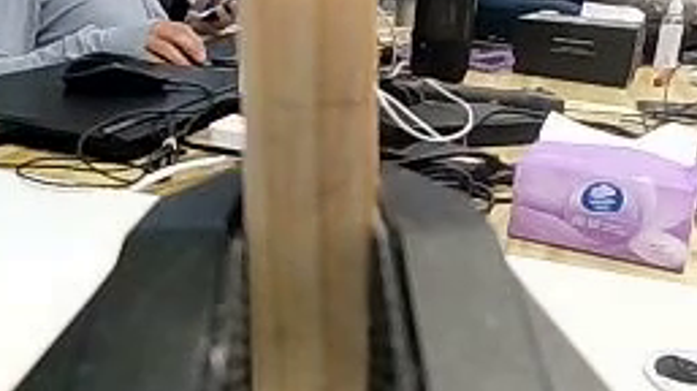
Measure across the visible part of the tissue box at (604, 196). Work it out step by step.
Actual size ≈ 7.5 cm
Endpoints: (594, 251), (614, 147)
Size in pixels = √((614 − 594)² + (251 − 147)²) = 106 px
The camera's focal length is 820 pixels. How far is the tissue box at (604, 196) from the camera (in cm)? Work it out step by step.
Depth = focal length × actual size / size in pixels = 820 × 7.5 / 106 = 58.0 cm
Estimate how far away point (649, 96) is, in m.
1.211
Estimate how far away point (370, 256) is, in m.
0.082
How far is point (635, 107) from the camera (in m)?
1.099
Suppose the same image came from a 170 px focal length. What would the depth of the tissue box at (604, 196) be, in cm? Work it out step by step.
Depth = focal length × actual size / size in pixels = 170 × 7.5 / 106 = 12.0 cm
